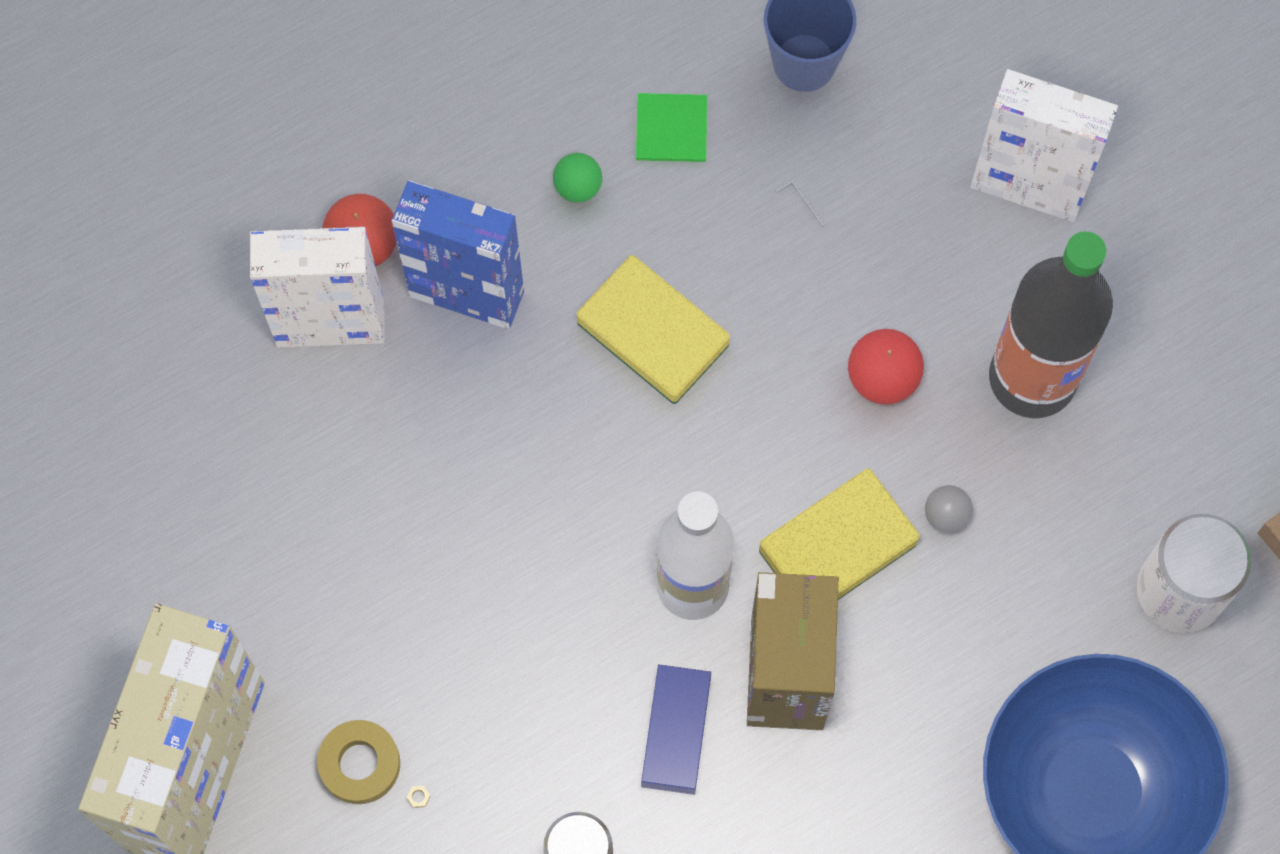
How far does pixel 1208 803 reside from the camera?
224.8cm

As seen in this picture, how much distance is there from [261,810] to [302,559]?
8.32 inches

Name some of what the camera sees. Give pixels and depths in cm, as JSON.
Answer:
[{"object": "box", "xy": [1042, 145], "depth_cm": 231.9}, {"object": "sponge", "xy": [653, 329], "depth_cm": 238.5}]

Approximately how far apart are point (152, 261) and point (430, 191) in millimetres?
311

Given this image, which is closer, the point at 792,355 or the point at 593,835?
the point at 593,835

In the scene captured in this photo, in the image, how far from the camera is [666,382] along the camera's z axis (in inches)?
93.37

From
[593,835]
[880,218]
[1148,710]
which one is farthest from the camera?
[880,218]

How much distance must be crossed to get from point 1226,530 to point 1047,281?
0.255 metres

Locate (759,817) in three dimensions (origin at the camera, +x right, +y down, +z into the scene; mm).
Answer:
(97, 316, 2290)

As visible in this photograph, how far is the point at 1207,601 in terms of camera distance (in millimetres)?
2232

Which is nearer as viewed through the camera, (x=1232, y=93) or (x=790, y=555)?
(x=790, y=555)

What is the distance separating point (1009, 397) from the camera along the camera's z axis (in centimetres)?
236.5

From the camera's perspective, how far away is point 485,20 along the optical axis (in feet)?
8.197

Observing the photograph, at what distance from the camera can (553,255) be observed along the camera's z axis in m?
2.433

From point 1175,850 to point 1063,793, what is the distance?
10.1 centimetres

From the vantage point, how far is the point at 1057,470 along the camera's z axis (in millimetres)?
2376

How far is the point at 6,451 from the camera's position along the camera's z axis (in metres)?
2.382

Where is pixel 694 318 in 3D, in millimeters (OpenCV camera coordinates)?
(46, -92, 2388)
